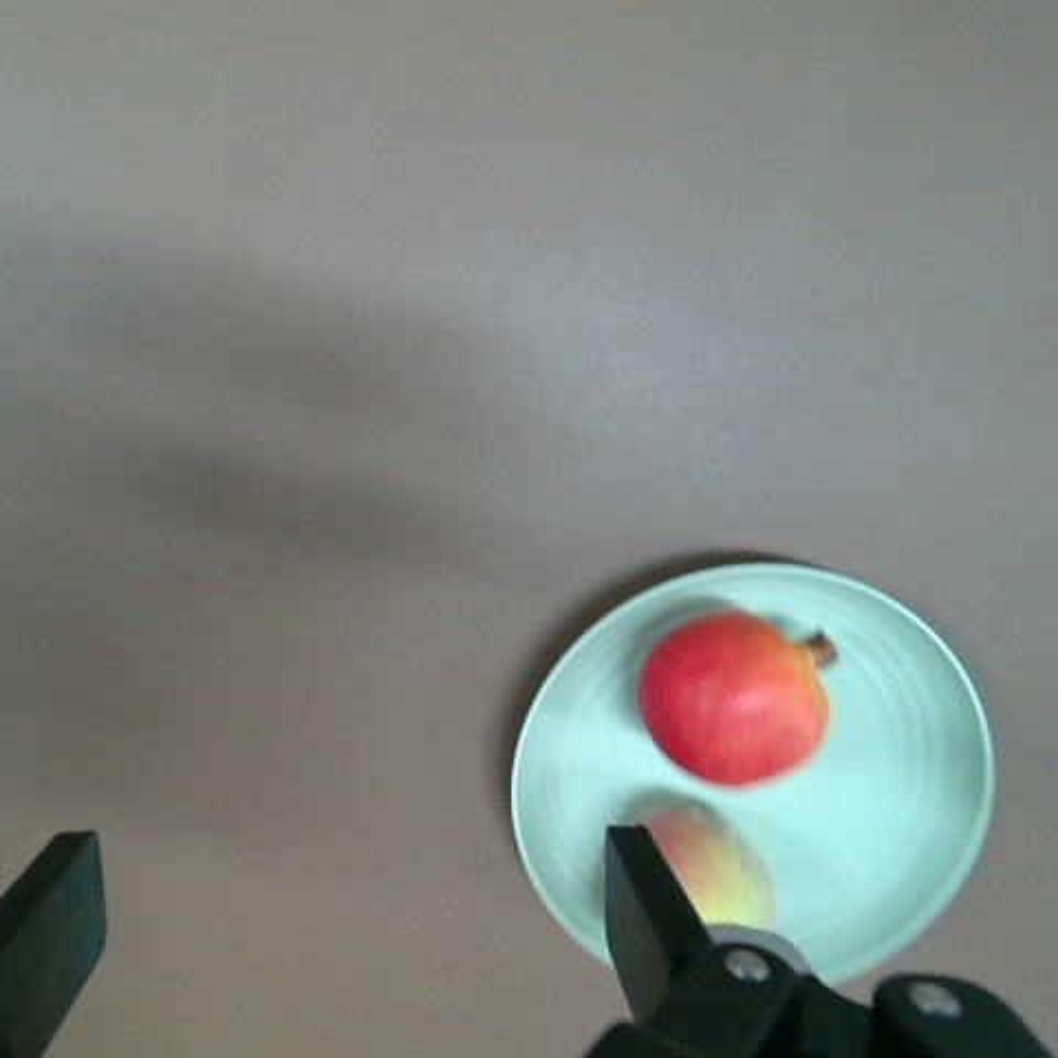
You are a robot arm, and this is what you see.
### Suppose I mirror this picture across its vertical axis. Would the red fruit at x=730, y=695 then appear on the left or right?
left

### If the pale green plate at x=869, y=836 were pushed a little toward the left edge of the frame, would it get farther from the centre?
no

